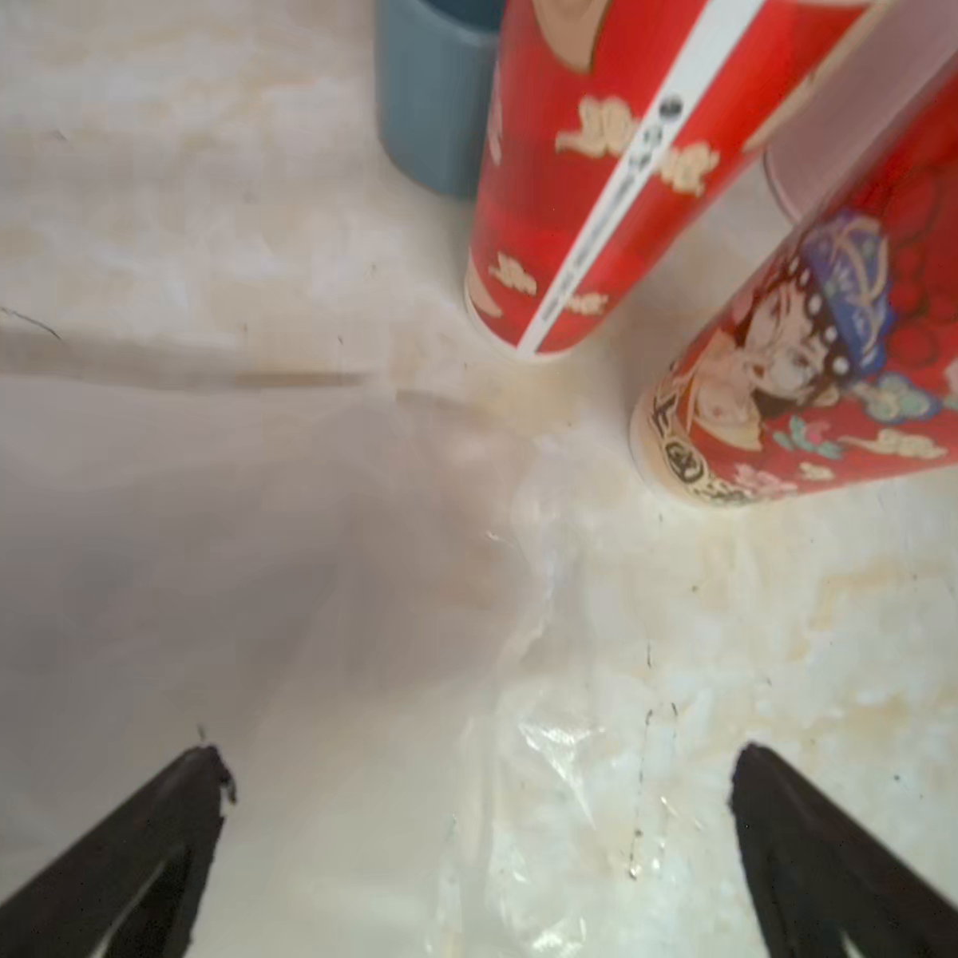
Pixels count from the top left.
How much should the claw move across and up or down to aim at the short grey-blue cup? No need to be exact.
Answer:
0.01 m to the left, 0.13 m up
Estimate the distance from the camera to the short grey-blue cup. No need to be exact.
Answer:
Approx. 0.17 m
